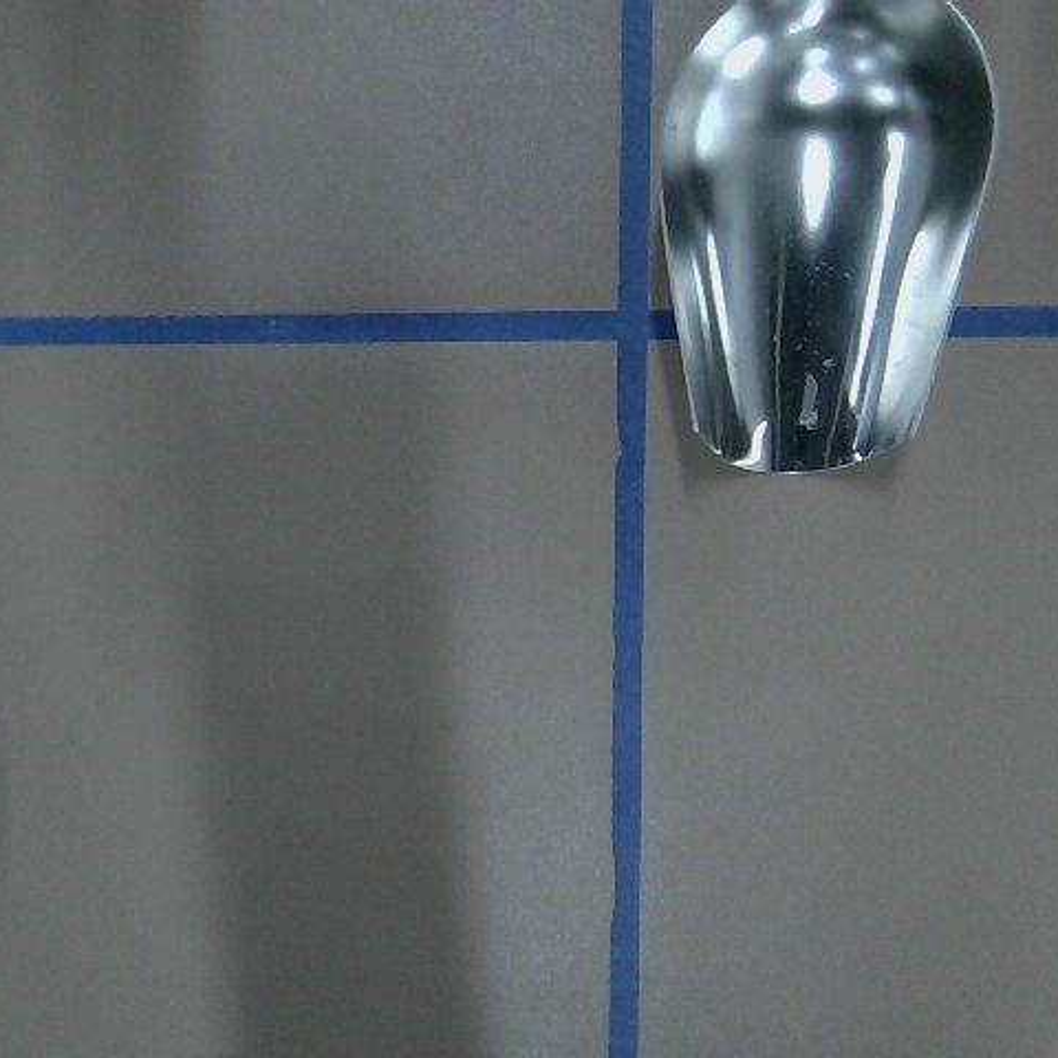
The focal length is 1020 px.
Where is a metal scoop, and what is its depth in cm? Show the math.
Pixel: (829, 122)
Opposite edges: (666, 235), (970, 235)
Apparent size = 970 - 666 = 304 px
Physical size: about 9.0 cm
Depth = focal length * physical size / apparent size = 1020 * 9.0 / 304 = 30.2 cm
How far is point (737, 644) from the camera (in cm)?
34.6
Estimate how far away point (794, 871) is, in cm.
34.7
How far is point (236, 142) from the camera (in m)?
0.351
